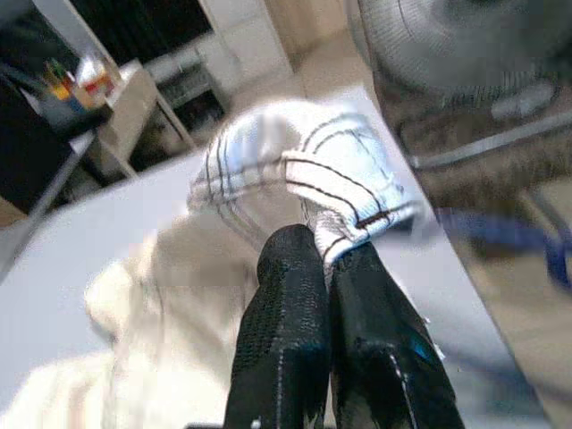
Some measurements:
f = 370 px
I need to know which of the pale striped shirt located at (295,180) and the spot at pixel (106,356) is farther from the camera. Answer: It's the spot at pixel (106,356).
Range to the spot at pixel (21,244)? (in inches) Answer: About 27.4 inches.
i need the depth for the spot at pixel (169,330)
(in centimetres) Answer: The depth is 29.8 centimetres.
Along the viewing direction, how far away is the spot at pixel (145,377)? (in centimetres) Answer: About 27.7 centimetres from the camera.
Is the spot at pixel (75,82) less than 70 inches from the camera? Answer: yep
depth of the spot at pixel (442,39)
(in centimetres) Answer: The spot at pixel (442,39) sits about 69.1 centimetres away.
